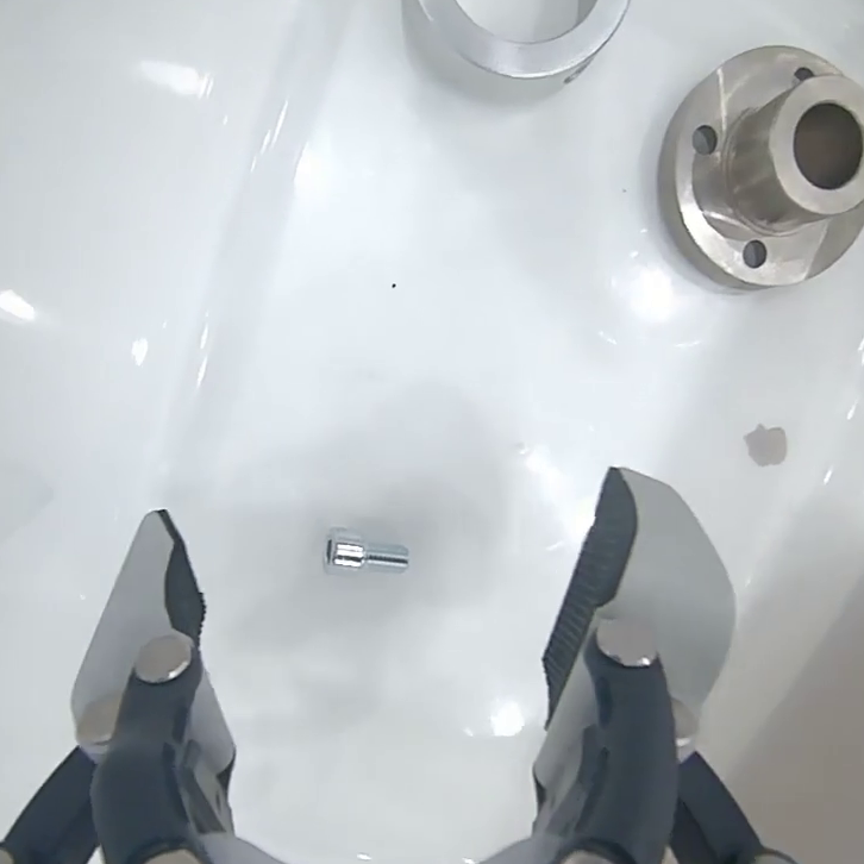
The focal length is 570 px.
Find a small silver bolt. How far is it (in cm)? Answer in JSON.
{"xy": [346, 550], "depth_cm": 16.1}
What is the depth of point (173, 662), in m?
0.08
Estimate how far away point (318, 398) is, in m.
0.15
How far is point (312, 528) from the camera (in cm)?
16.1
